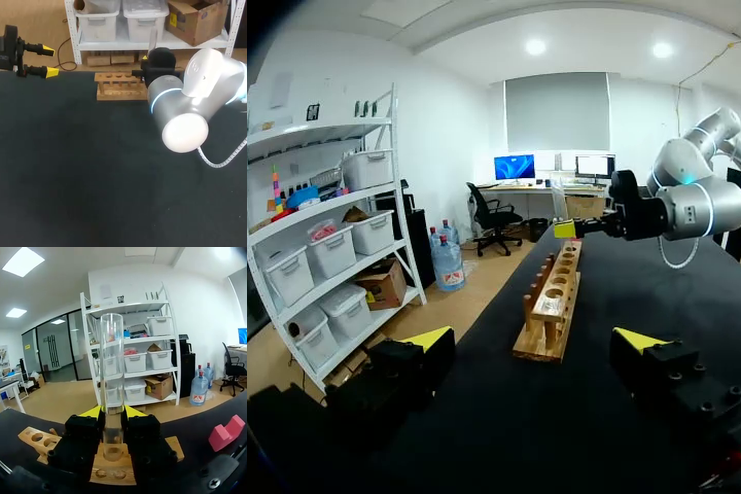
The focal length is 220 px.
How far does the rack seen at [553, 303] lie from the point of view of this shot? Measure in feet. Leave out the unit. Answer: 0.8
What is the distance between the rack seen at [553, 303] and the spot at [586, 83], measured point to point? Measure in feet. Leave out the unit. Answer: 9.8
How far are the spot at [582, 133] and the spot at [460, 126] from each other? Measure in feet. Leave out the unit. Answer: 5.2
